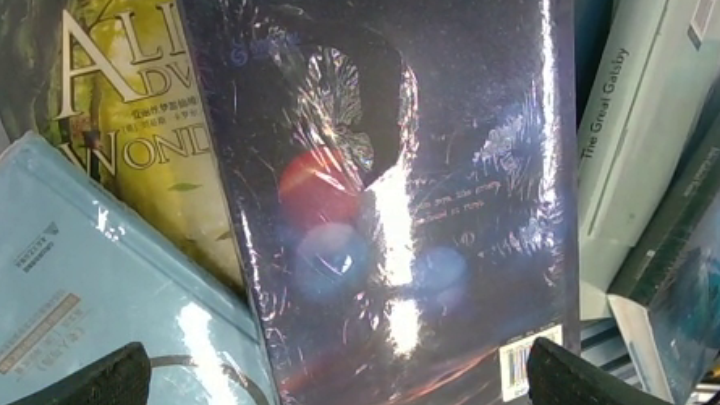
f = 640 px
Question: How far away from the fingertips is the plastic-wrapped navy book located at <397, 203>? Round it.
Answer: 11 centimetres

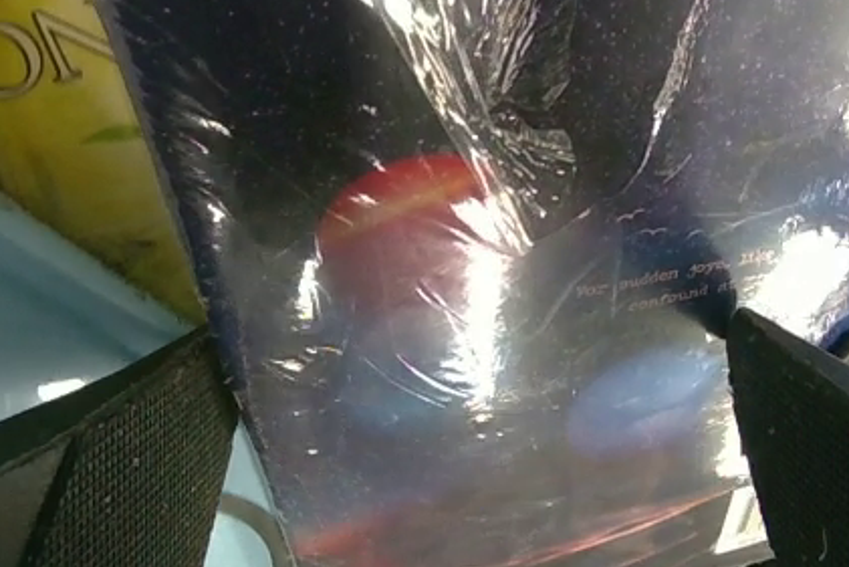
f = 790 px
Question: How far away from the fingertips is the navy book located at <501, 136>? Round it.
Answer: 5 centimetres

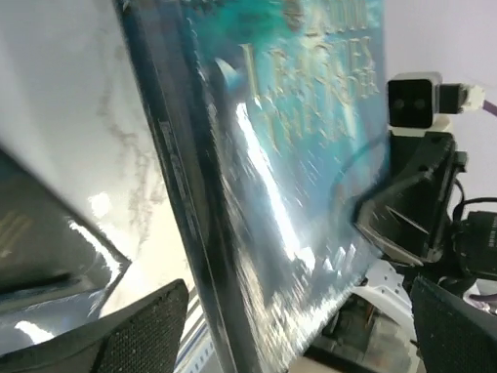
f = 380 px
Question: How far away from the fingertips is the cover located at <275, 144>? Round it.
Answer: 6 centimetres

